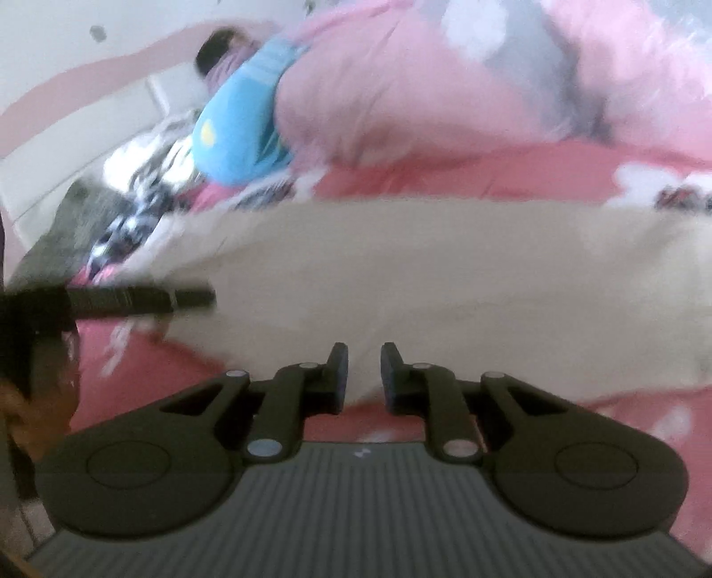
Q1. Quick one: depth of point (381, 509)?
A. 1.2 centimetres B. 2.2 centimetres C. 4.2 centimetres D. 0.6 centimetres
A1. C

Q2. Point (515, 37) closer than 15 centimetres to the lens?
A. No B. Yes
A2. A

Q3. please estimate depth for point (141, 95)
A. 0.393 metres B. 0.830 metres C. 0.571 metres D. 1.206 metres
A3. B

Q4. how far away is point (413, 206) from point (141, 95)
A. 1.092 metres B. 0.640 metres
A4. A

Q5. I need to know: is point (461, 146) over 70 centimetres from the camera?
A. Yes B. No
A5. B

